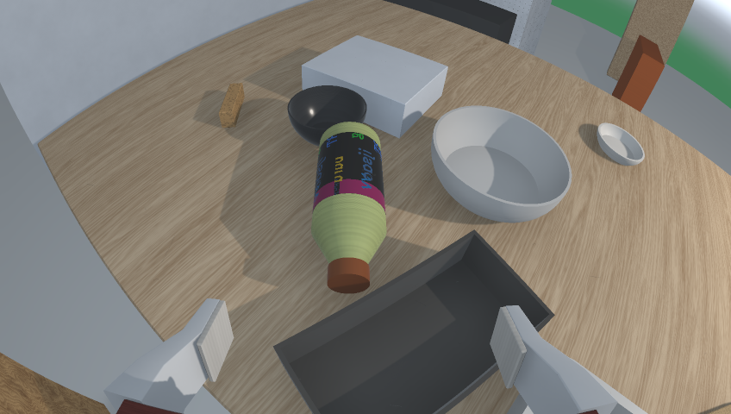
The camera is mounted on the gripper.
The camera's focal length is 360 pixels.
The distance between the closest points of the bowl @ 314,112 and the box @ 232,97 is 7.2 cm.
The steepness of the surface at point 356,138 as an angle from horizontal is 9 deg.
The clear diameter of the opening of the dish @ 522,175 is 13.9 cm.
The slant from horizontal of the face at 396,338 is 0 deg.
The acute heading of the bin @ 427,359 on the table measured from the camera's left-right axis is 34 deg.
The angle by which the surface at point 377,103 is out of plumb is 0 deg.
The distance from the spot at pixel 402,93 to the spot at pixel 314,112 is 10.1 cm.
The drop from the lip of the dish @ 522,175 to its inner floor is 4.2 cm.
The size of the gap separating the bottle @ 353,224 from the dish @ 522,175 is 4.8 cm.
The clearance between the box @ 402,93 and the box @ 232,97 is 7.6 cm.
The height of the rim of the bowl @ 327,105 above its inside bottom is 3.7 cm.
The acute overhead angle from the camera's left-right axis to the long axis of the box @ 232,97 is 85 deg.
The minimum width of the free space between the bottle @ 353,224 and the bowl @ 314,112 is 0.5 cm.
